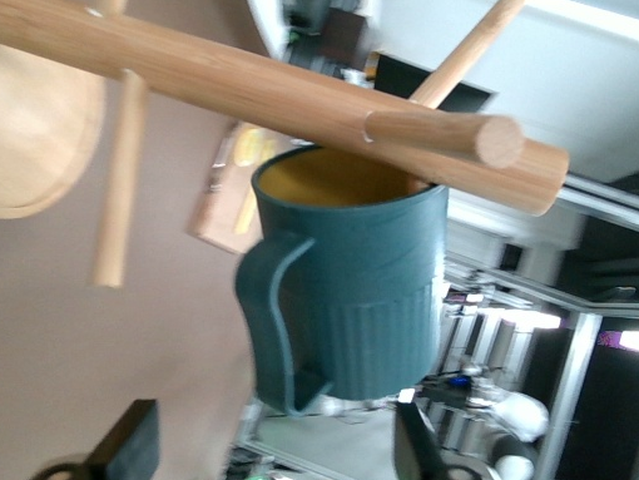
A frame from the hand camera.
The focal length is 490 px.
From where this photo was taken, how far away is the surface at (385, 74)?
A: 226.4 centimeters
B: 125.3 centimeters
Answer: B
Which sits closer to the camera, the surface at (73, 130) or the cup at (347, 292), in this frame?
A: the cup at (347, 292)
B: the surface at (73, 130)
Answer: A
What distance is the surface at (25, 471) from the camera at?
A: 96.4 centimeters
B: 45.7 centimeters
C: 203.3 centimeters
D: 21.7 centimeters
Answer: B
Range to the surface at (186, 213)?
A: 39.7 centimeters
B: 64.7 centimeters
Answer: B
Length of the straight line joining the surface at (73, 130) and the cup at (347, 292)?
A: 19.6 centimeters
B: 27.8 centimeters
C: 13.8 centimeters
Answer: B
